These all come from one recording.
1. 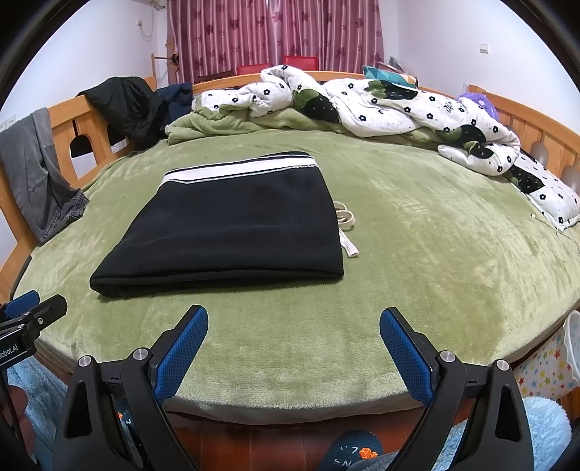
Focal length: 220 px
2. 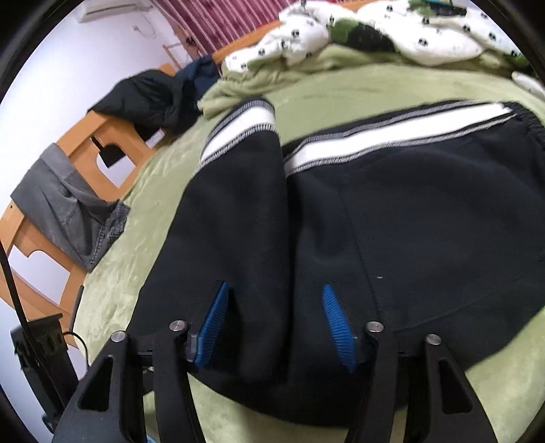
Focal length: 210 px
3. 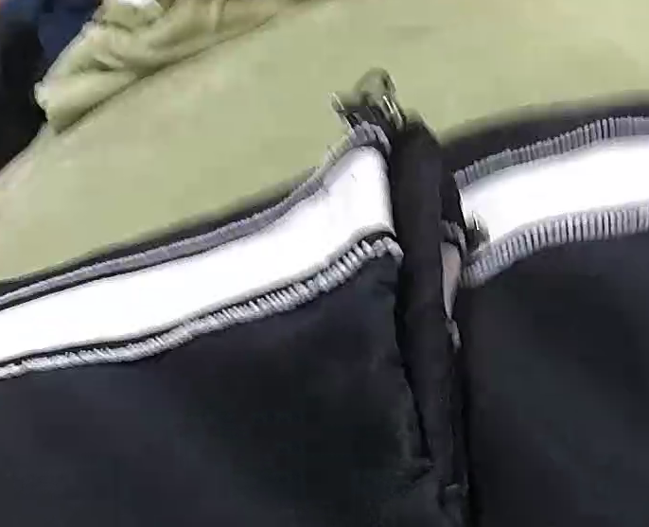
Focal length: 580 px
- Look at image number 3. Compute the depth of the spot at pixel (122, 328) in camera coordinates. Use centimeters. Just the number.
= 20.3
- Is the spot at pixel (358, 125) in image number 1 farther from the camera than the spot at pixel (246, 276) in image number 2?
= Yes.
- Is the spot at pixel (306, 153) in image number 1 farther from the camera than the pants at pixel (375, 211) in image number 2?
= Yes.
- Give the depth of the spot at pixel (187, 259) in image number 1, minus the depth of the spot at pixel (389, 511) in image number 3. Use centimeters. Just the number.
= 10.8
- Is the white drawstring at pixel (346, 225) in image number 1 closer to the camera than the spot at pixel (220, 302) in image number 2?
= No.
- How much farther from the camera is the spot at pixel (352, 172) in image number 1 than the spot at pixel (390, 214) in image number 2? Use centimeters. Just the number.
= 32.7
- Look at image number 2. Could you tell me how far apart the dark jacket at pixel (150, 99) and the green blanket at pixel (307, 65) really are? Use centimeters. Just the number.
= 63.1
